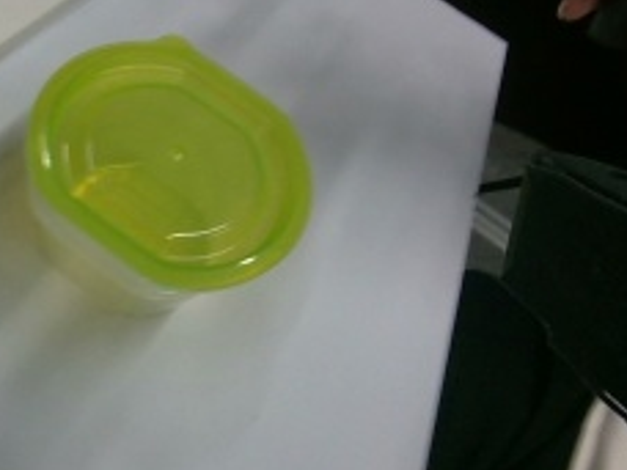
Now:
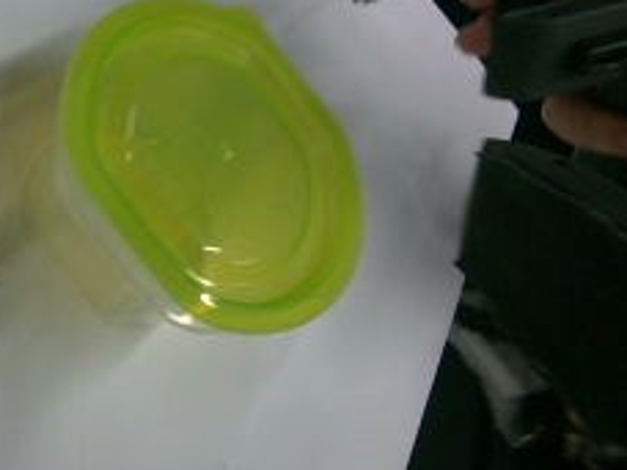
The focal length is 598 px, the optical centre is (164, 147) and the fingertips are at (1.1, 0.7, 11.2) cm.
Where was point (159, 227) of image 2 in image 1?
[128, 228]
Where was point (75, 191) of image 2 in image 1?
[57, 220]
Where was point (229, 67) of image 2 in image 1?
[167, 86]
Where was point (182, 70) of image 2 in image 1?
[127, 100]
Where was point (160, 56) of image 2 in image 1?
[105, 94]
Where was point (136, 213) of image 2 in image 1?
[104, 220]
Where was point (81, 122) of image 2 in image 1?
[45, 163]
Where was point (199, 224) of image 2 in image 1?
[165, 216]
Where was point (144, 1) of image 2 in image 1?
[83, 54]
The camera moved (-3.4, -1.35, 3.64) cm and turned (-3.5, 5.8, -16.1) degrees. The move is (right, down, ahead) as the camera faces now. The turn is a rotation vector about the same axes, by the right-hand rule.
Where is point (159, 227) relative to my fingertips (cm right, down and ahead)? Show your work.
Match in image 1: (128, 228)
Lens distortion: small
Corrected for the turn = (128, 228) rotated by (3.5, -5.8, 16.1) degrees = (52, 171)
Shift in x = 52 - 159 = -107 px
Pixels from centre = 52 - 164 = -112 px
Depth = (focal length · move right - pixels from centre · move ahead) / shift = (598 · (-3.4) - (-112) · 3.64) / (-107) = (-2033.2 - (-407.68)) / (-107) = -1625.52 / (-107) = 15.2 cm
Right of the camera = (x - centre x) · depth / focal length = (159 - 164) · 15.2 / 598 = -0.1 cm
Down from the camera = (y - centre y) · depth / focal length = (227 - 147) · 15.2 / 598 = 2.0 cm
From the fingertips = (right, down, depth) - fingertips = (-0.1, 2.0, 15.2) - (1.1, 0.7, 11.2) = (-1.2, 1.3, 4.0) cm
Between the fingers? no
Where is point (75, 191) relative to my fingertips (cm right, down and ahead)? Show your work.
Match in image 1: (57, 220)
Lens distortion: small
Corrected for the turn = (57, 220) rotated by (3.5, -5.8, 16.1) degrees = (-17, 143)
Shift in x = -17 - 75 = -92 px
Pixels from centre = -17 - 164 = -181 px
Depth = (focal length · move right - pixels from centre · move ahead) / shift = (598 · (-3.4) - (-181) · 3.64) / (-92) = (-2033.2 - (-658.84)) / (-92) = -1374.36 / (-92) = 14.9 cm
Right of the camera = (x - centre x) · depth / focal length = (75 - 164) · 14.9 / 598 = -2.2 cm
Down from the camera = (y - centre y) · depth / focal length = (191 - 147) · 14.9 / 598 = 1.1 cm
From the fingertips = (right, down, depth) - fingertips = (-2.2, 1.1, 14.9) - (1.1, 0.7, 11.2) = (-3.3, 0.4, 3.7) cm
Between the fingers? no
